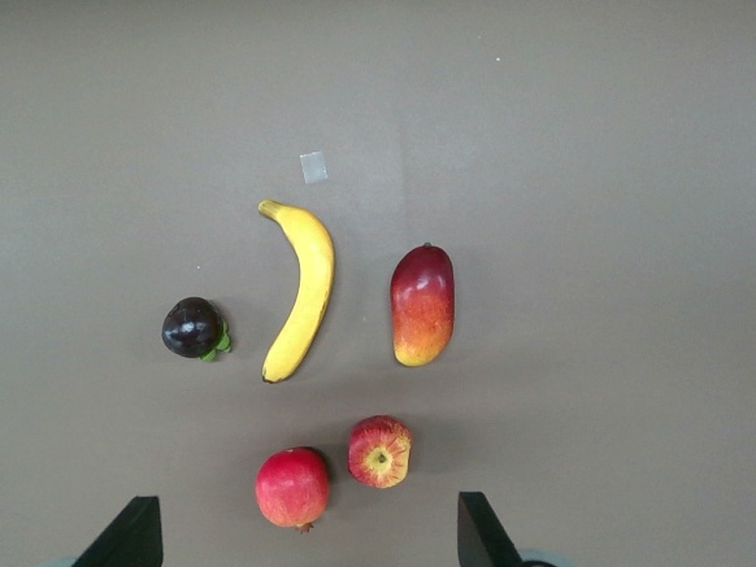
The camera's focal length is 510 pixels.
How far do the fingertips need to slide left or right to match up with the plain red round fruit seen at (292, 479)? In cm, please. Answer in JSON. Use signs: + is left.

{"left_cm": 4.2}

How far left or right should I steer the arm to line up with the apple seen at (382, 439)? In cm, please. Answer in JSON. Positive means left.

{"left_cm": -4.7}

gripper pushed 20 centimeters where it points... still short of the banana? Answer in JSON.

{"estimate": true}

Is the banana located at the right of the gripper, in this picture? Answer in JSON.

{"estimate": false}

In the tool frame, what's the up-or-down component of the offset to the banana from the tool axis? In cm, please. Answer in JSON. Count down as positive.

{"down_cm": -11.2}

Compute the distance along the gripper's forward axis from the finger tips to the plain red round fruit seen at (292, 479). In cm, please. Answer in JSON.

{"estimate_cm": 32.8}

